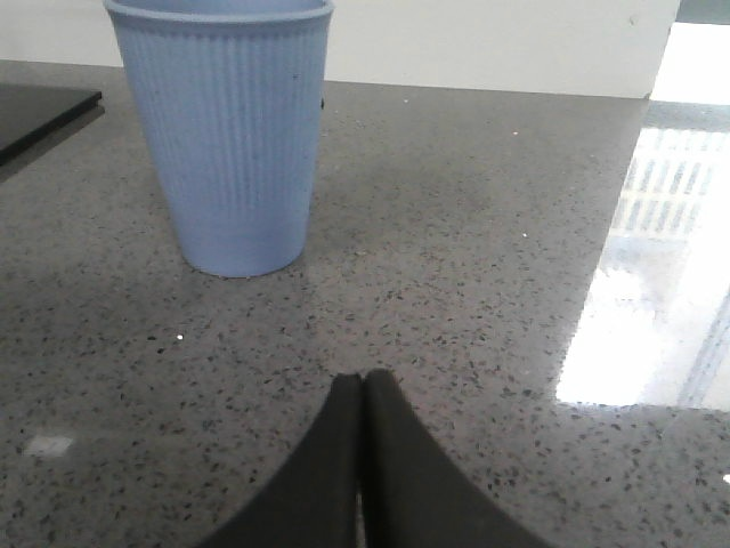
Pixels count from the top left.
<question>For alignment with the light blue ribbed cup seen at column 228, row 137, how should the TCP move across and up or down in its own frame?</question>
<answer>5.0 centimeters left / 4.2 centimeters up</answer>
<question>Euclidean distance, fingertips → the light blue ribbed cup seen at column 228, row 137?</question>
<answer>12.6 centimeters</answer>
